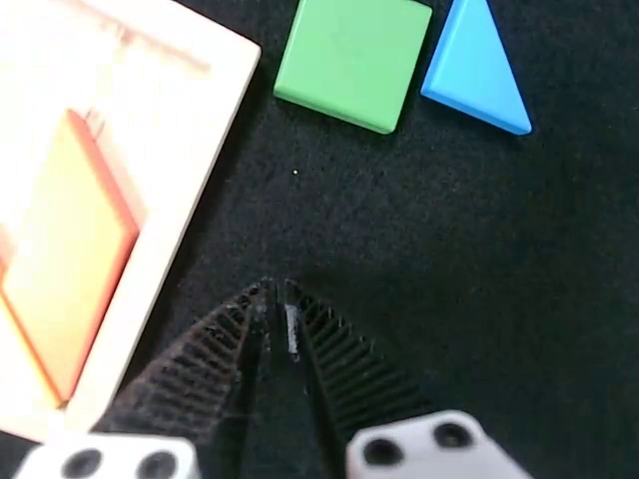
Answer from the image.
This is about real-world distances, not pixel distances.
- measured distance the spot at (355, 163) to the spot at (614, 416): 0.128 m.
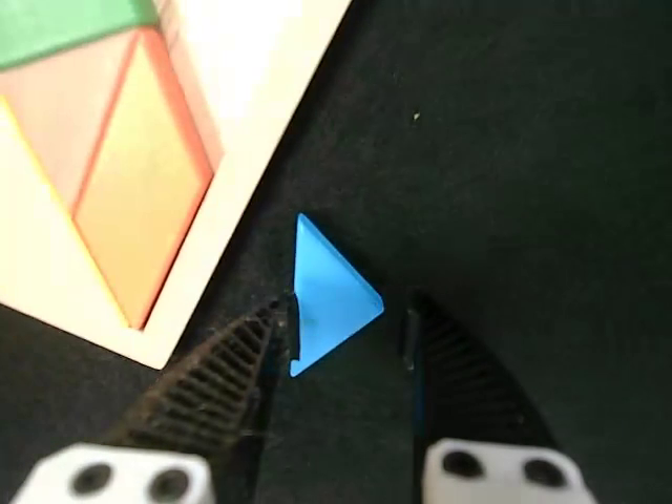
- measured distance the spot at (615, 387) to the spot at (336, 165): 0.115 m.
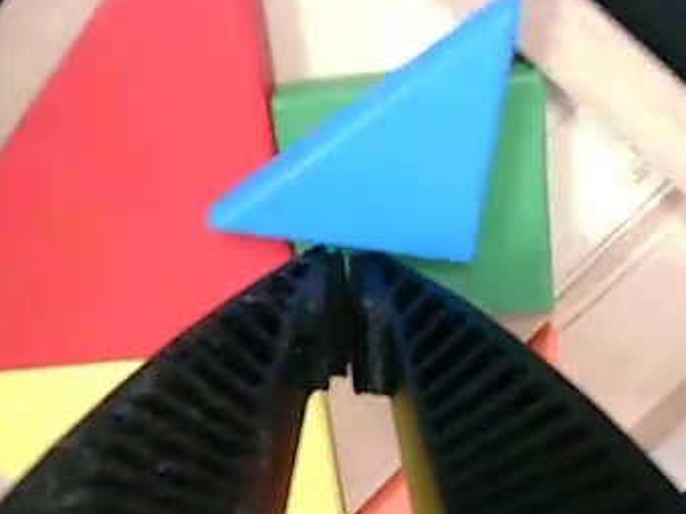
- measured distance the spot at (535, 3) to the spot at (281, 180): 0.041 m.
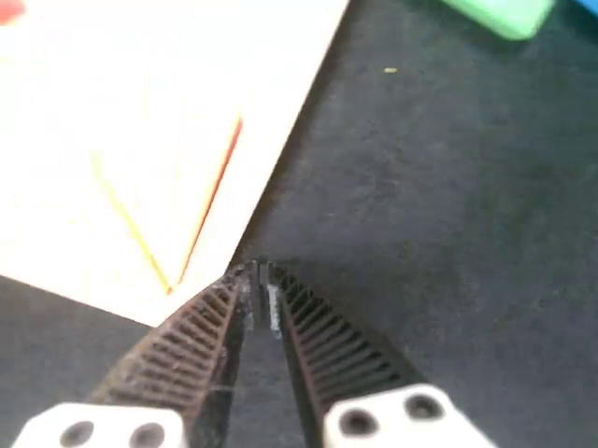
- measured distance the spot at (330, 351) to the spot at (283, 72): 0.067 m.
